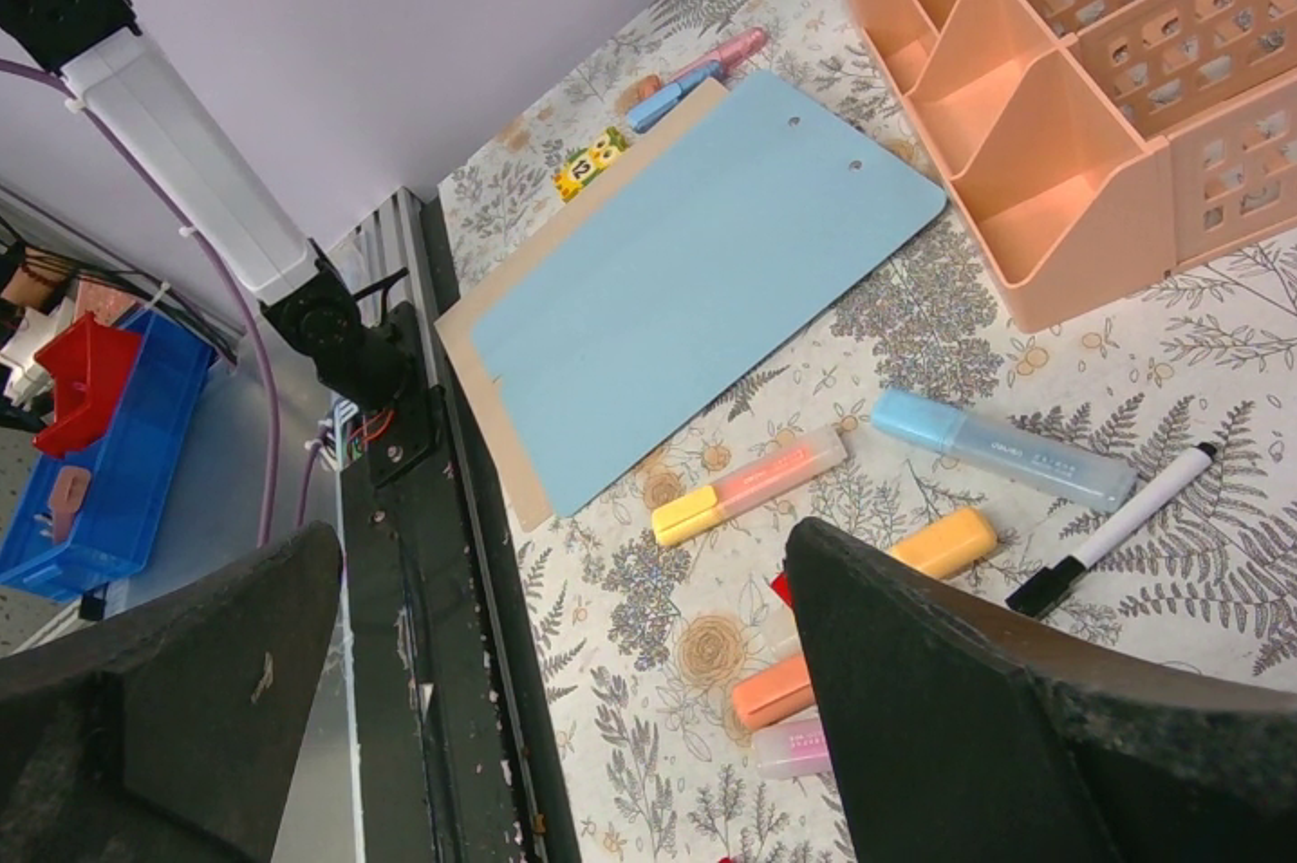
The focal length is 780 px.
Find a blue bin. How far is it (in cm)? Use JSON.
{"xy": [46, 569], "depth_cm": 83.2}
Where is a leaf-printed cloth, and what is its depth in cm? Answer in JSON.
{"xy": [1189, 365], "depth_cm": 34.6}
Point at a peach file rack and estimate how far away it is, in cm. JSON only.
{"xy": [1115, 114], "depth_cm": 32.4}
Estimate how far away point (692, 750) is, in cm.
40.1
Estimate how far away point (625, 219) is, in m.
0.61
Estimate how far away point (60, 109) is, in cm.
75.4
